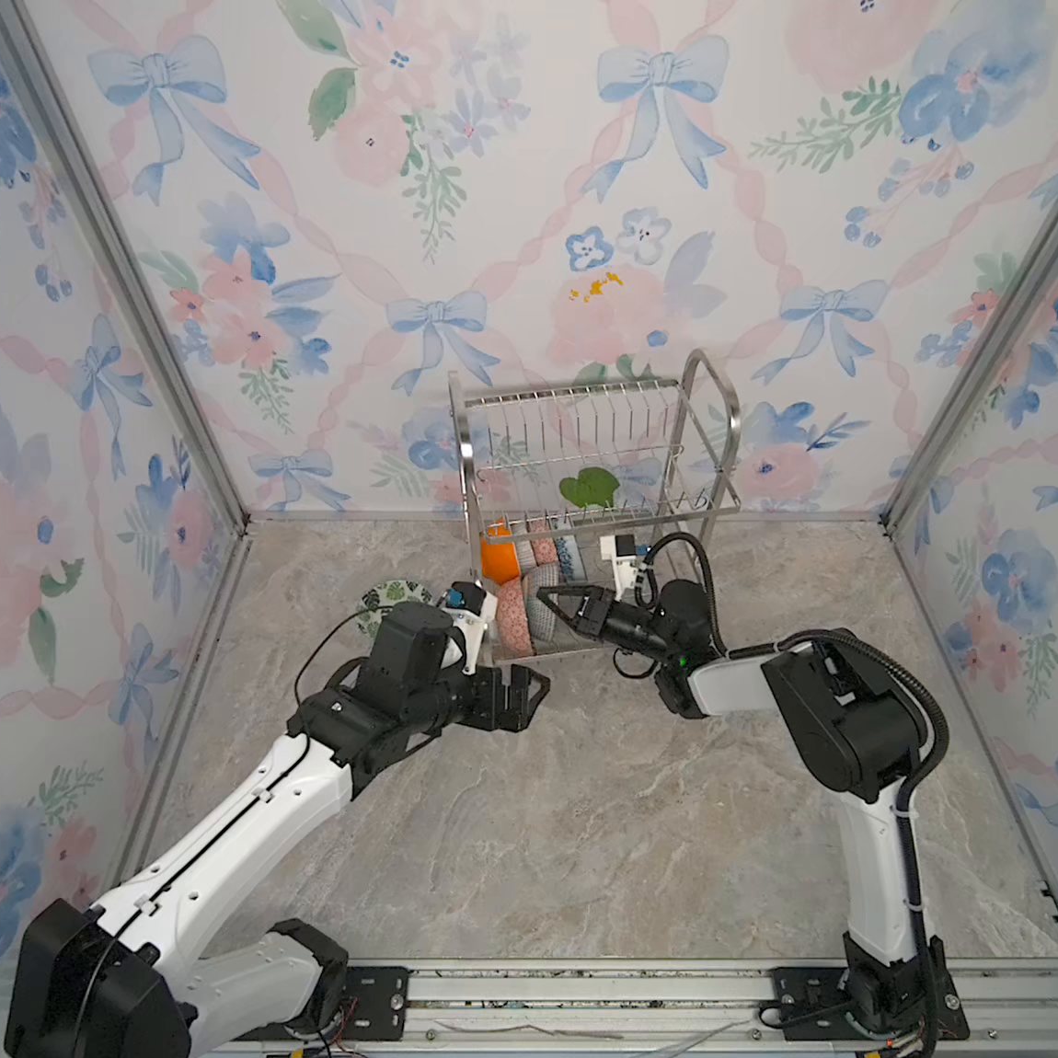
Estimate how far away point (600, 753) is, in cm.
94.7
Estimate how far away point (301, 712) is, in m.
0.560
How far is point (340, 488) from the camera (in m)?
1.226
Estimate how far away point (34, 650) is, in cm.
74.5
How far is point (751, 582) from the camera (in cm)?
114.3
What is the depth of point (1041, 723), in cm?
92.8
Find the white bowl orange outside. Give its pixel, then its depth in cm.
(501, 566), 100.9 cm
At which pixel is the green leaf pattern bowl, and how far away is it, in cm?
(373, 600), 106.0 cm
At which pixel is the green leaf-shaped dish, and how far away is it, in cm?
(592, 486), 88.2 cm
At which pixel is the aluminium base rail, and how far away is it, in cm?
(1040, 1009), 76.9 cm
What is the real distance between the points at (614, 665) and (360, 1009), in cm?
48.5
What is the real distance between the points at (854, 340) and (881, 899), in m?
0.769
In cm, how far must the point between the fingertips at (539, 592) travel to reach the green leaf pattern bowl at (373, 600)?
28.6
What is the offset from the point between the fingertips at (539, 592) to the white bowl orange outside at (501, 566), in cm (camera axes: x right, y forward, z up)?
-5.4, 8.2, 3.7
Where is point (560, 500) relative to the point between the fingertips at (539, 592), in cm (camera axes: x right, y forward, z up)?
2.6, -5.2, 11.7
